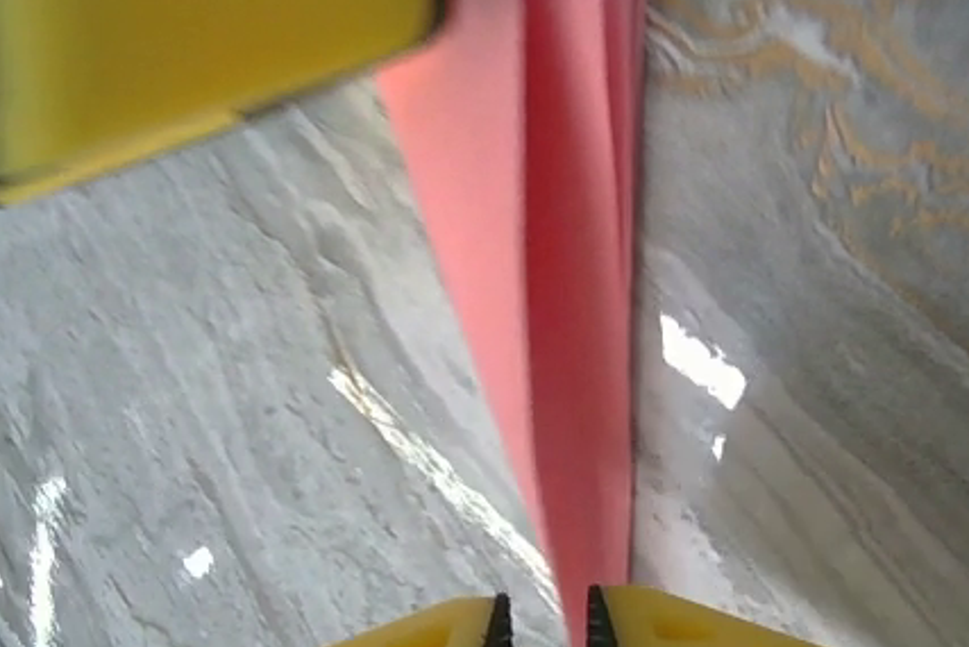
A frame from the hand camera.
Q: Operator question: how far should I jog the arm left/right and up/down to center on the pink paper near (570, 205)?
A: 0.3cm to the right and 3.7cm up in the gripper frame.
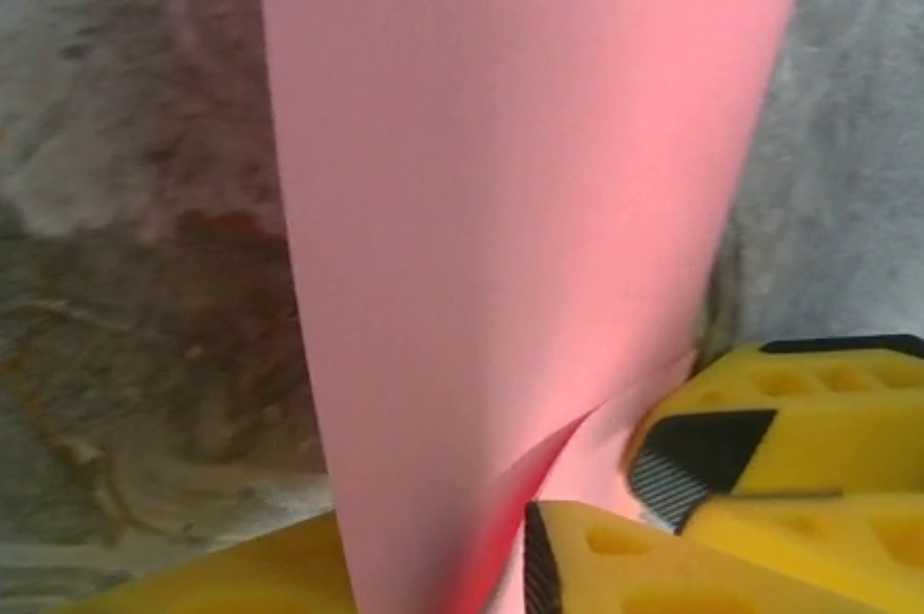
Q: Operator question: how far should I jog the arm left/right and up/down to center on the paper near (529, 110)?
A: 0.7cm to the right and 4.5cm up in the gripper frame.
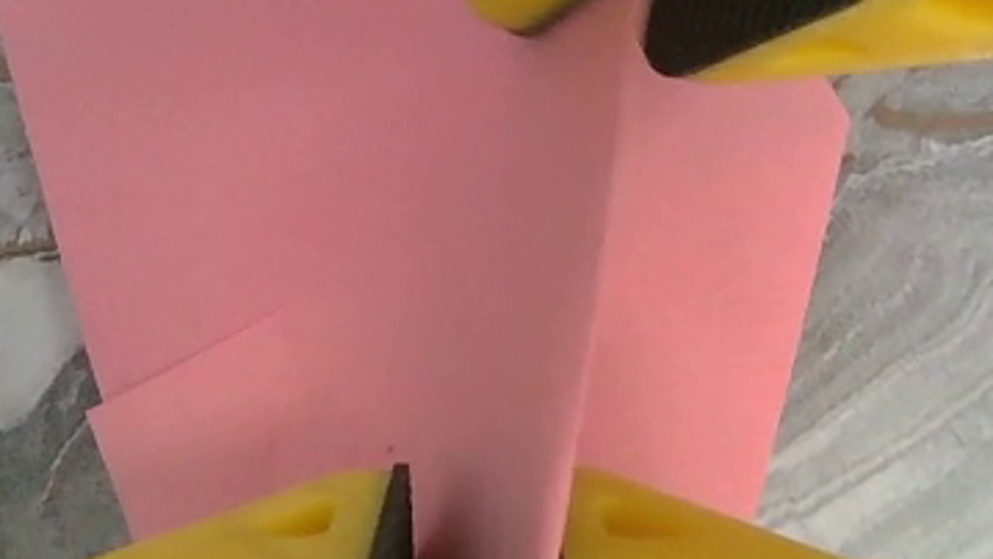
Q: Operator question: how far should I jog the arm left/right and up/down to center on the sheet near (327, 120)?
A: 1.6cm to the left and 1.7cm up in the gripper frame.
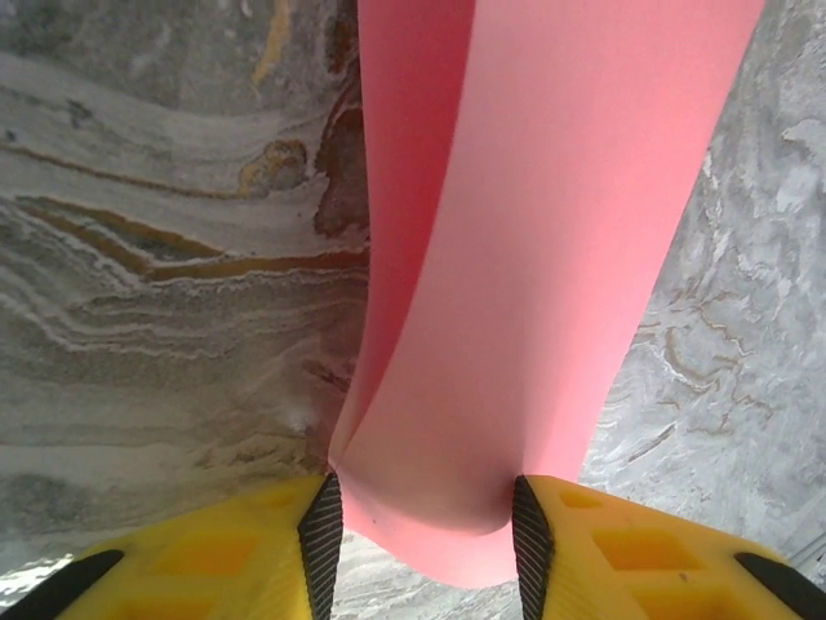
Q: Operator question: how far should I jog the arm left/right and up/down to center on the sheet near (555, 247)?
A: 2.5cm to the right and 4.0cm up in the gripper frame.
